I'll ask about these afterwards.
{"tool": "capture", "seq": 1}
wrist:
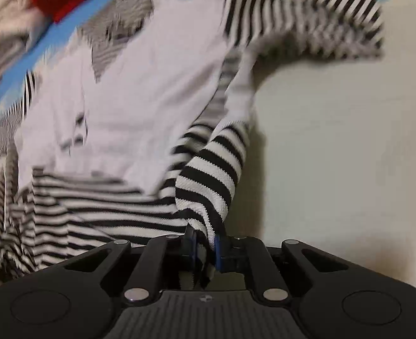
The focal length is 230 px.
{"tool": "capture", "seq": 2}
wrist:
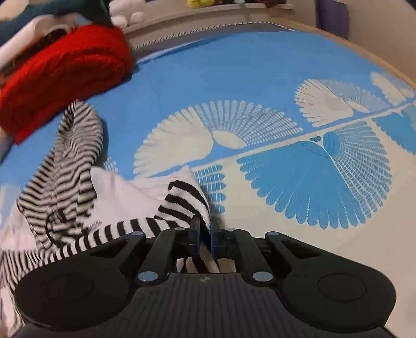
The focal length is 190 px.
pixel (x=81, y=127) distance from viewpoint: 32.5 centimeters
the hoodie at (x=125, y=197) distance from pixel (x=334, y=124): 34.1 centimeters
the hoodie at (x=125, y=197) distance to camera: 23.1 centimeters
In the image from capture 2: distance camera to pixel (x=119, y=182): 24.2 centimeters
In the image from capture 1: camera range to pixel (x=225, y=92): 22.5 centimeters
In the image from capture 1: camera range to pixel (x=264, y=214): 19.0 centimeters
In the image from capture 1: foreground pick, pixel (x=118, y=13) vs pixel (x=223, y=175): pixel (x=223, y=175)
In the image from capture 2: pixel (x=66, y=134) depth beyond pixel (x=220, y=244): 26.8 centimeters
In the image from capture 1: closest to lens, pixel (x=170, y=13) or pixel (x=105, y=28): pixel (x=170, y=13)
